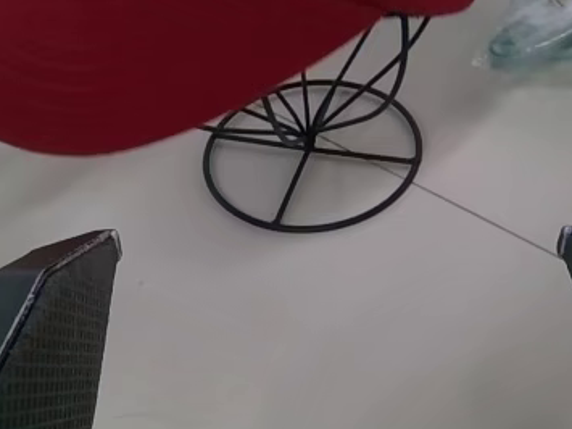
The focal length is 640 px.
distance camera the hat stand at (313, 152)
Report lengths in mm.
371
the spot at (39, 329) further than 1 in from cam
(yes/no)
yes
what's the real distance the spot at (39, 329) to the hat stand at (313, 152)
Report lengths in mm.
309
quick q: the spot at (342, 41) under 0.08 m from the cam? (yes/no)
no
